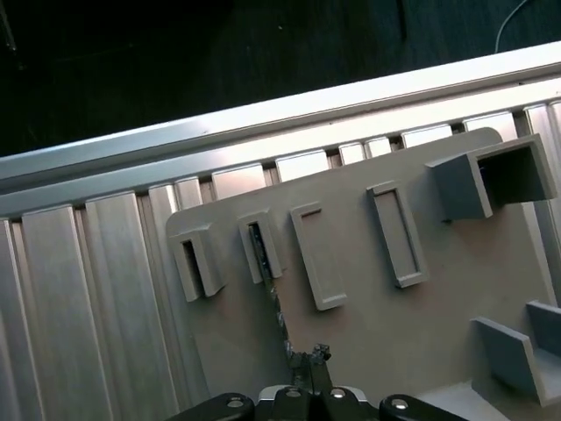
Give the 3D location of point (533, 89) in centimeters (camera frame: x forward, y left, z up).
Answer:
(21.3, -15.7, 7.8)

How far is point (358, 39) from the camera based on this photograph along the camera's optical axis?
1.03m

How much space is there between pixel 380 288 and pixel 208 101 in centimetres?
93.4

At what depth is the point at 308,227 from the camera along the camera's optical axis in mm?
194

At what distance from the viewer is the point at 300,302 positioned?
202 mm

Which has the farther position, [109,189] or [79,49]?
[79,49]

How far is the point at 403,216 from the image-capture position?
7.60 inches

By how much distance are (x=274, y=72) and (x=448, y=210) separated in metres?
0.93

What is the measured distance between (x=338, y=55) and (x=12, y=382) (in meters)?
1.06

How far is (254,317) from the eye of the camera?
0.20 metres

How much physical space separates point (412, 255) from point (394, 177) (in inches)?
1.83

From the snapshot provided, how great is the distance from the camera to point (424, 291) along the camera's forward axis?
0.20 metres

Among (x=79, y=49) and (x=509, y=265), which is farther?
(x=79, y=49)

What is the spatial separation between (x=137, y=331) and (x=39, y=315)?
0.195ft

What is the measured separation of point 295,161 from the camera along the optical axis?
209 millimetres

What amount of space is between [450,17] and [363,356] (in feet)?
3.89

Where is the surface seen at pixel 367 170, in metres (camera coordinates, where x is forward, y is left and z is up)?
(0.204, -0.052, 0.026)

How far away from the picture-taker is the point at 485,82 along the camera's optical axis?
0.21 meters

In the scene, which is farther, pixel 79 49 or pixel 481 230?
pixel 79 49

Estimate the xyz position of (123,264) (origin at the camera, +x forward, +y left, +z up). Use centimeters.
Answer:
(20.6, 9.3, -2.9)

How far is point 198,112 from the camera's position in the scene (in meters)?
1.02
